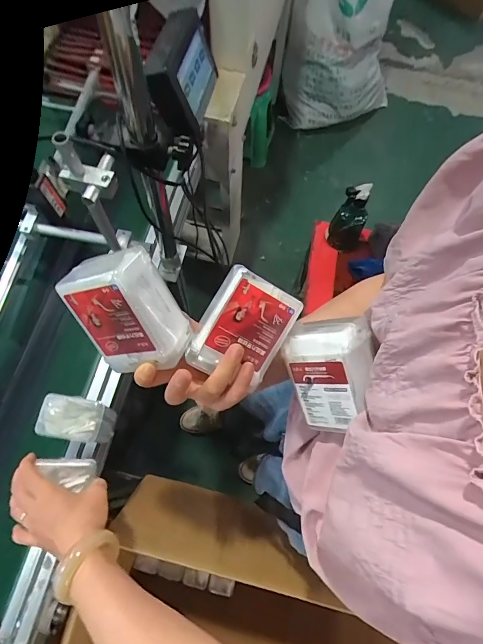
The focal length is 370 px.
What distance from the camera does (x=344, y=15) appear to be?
50.99 inches

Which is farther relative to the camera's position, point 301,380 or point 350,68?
point 350,68

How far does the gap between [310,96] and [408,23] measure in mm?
485

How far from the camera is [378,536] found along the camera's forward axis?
24.6 centimetres

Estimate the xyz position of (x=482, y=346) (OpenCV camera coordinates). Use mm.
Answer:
(135, 14, 209)

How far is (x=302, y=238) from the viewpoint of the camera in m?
1.40

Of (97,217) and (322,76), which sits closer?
(97,217)

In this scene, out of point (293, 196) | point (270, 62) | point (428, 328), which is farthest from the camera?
point (293, 196)

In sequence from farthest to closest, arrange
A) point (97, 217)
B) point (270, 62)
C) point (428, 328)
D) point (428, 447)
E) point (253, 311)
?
point (270, 62) → point (97, 217) → point (253, 311) → point (428, 328) → point (428, 447)

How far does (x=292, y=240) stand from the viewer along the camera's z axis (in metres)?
1.41

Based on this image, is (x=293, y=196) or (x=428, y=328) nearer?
(x=428, y=328)

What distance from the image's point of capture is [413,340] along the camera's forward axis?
26.1 centimetres

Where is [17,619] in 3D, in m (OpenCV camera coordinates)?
(-0.304, 0.405, 0.511)

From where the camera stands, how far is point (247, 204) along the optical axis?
144.8 centimetres

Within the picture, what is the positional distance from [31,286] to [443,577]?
726mm

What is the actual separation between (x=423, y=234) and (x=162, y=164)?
316 mm

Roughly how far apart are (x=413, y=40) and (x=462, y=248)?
1.73m

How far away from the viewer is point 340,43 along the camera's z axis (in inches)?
49.61

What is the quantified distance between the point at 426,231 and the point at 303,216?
1428 mm

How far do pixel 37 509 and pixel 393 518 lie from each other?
376 millimetres

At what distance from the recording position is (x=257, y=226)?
144.5 cm

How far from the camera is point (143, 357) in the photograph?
0.34 m

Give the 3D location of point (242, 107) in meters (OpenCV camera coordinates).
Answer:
(0.003, -0.716, 1.244)
